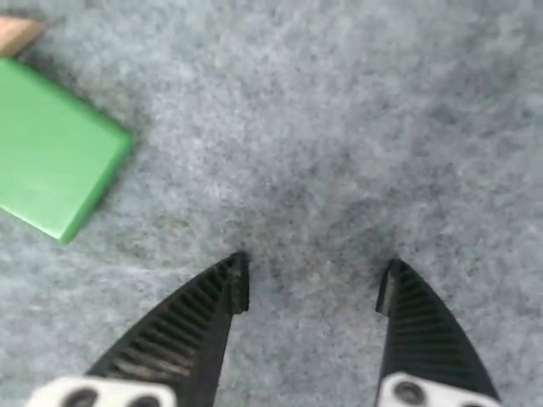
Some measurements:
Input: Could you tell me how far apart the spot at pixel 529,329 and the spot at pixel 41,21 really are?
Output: roughly 0.173 metres
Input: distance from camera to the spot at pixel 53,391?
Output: roughly 0.068 metres
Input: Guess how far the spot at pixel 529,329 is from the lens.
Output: roughly 0.129 metres
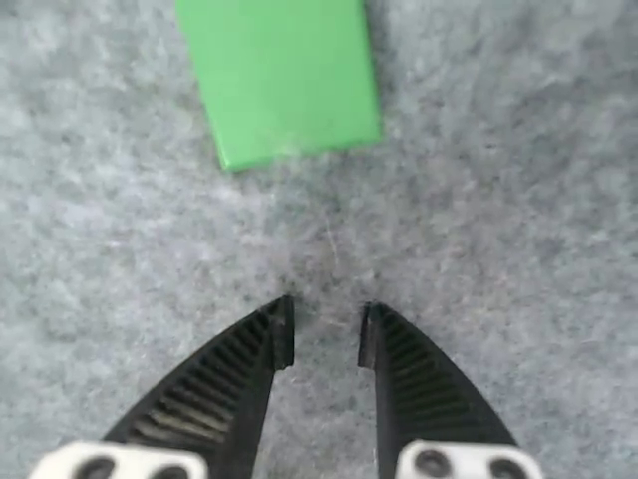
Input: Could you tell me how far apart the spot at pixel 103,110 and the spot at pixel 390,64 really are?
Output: roughly 0.065 metres
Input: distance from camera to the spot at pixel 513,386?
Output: roughly 0.129 metres
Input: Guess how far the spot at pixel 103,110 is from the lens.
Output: roughly 0.101 metres
